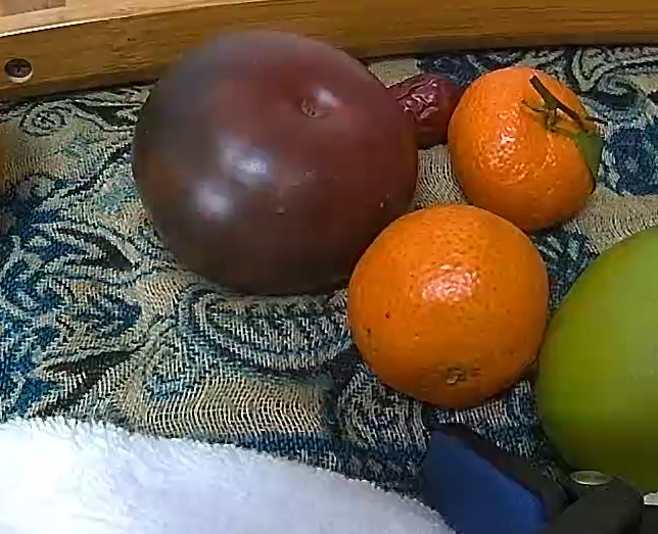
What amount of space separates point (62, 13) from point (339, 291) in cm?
11.0

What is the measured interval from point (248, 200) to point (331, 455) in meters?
0.05

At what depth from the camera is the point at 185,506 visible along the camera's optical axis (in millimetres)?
109

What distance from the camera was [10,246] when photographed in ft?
0.59

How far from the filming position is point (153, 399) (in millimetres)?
150

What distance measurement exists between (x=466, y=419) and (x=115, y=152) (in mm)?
112

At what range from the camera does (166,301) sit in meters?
0.17

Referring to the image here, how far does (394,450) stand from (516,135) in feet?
0.26

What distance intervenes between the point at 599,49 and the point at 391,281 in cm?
15.1

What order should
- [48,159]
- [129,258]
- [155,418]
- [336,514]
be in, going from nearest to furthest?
[336,514] < [155,418] < [129,258] < [48,159]

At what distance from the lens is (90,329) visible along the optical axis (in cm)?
16.5

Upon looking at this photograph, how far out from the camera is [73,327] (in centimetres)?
16.5

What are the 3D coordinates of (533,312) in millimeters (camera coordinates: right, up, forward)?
(41, -9, 149)

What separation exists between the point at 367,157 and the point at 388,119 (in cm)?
1.4

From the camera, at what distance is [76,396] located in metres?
0.15

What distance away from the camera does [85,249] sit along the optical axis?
181 mm

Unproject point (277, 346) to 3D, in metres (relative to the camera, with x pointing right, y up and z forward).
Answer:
(-0.011, -0.017, 0.160)

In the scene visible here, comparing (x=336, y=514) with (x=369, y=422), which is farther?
(x=369, y=422)

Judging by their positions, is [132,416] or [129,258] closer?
[132,416]

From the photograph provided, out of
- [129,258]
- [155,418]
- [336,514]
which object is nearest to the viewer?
[336,514]

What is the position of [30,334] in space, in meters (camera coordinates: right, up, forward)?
(-0.068, -0.016, 0.164)

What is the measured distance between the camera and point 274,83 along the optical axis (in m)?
0.16

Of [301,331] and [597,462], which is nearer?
[597,462]
